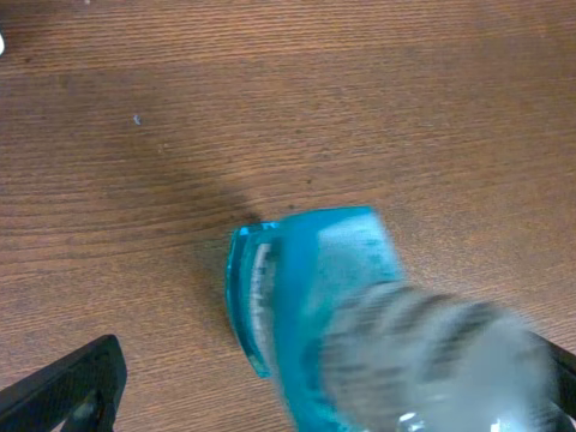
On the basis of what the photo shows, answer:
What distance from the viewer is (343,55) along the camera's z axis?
25.0cm

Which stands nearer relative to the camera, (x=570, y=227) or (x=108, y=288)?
(x=108, y=288)

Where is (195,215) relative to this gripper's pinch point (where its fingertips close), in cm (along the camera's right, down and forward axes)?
(-6.0, -3.4, 13.4)

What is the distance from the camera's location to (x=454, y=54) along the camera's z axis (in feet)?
0.861

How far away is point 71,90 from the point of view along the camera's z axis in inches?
8.85

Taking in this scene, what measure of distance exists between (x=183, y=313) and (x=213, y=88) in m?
0.132

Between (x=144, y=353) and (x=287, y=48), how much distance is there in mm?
198

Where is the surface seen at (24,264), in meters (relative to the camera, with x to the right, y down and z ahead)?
(-0.138, 0.026, 0.214)

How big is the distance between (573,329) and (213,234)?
0.840ft

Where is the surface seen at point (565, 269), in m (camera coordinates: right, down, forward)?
(0.198, 0.038, 0.261)

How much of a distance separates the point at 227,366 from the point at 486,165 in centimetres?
21.3

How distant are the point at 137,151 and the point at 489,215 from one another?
0.744 feet

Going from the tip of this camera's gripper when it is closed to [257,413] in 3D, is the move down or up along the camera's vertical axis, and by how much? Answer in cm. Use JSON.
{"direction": "down", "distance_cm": 7.9}

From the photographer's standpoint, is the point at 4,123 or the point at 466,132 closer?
the point at 4,123

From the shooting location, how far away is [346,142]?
0.806 feet

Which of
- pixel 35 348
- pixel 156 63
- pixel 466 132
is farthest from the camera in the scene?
pixel 466 132

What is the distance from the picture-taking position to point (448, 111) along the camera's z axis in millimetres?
258

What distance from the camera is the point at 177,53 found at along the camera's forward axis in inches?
9.25

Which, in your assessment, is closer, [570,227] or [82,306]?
[82,306]

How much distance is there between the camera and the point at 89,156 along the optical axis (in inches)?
8.79

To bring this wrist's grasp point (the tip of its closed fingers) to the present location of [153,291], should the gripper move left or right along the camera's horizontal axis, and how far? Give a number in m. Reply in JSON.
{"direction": "left", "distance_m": 0.081}

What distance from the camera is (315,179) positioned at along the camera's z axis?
0.240 m

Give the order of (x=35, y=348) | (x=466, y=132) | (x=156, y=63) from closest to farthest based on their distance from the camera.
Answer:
(x=35, y=348) < (x=156, y=63) < (x=466, y=132)

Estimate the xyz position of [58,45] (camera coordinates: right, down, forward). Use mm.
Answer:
(-127, -95, 226)

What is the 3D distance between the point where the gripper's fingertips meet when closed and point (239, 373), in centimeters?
14.5

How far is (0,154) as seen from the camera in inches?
8.55

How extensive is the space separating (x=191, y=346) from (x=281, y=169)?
0.114m
